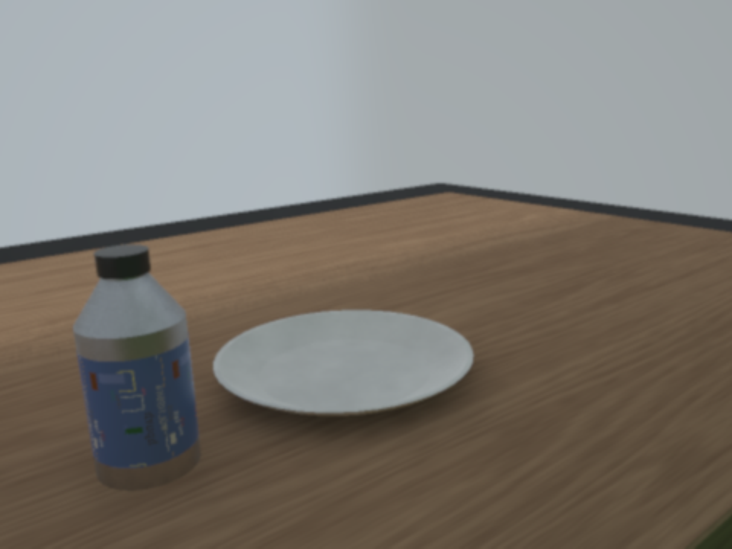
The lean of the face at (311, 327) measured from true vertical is 61 degrees.
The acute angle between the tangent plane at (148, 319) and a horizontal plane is 55 degrees.
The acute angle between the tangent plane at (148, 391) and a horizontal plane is 90 degrees.
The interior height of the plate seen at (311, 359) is 1.7 centimetres.
